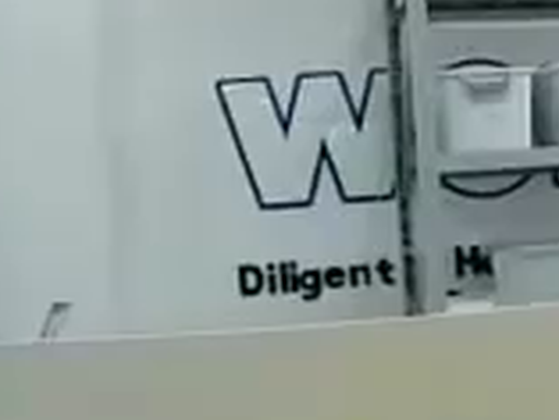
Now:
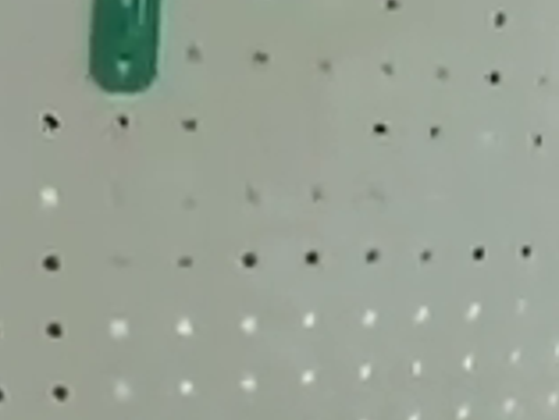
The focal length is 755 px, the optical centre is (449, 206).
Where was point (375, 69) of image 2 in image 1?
out of view
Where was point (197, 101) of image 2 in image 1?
out of view
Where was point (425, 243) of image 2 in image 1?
out of view
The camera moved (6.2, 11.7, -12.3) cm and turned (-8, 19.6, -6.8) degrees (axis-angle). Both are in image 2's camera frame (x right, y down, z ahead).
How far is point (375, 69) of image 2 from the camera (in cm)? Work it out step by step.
In image 1: out of view, so can't triangulate
Depth by eye ≈ 29.5 cm
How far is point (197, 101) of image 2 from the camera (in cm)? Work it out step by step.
In image 1: out of view, so can't triangulate
Depth by eye ≈ 26.4 cm
